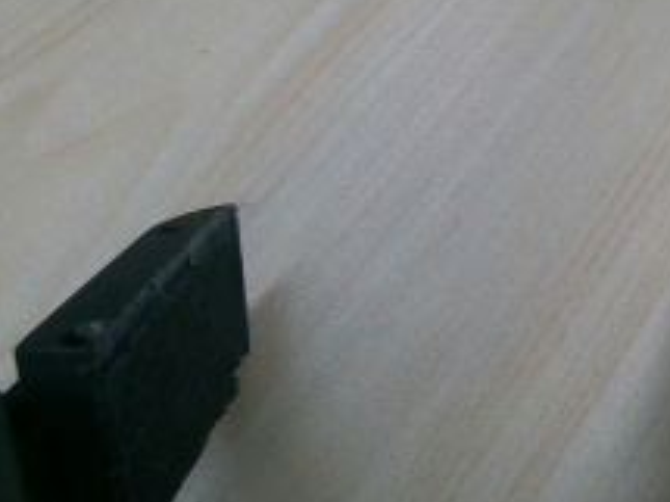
Depth order question: does the spot at (x=38, y=447) come after the spot at (x=359, y=251) going away from the camera?
(a) Yes
(b) No
=> b
Please verify whether the lens is less than 30 centimetres from the spot at (x=416, y=275).
(a) No
(b) Yes
=> b
What's the 3D distance the spot at (x=172, y=350) to the spot at (x=612, y=216)?
(a) 7.2 centimetres
(b) 3.3 centimetres
=> a
Along the viewing direction, how far away is the spot at (x=172, y=350)?
(a) 16.4 centimetres
(b) 7.5 centimetres
=> b
Estimate how far from the lens the spot at (x=612, y=216) is.
(a) 21.0 centimetres
(b) 10.7 centimetres
(c) 2.7 centimetres
(d) 5.4 centimetres
=> b
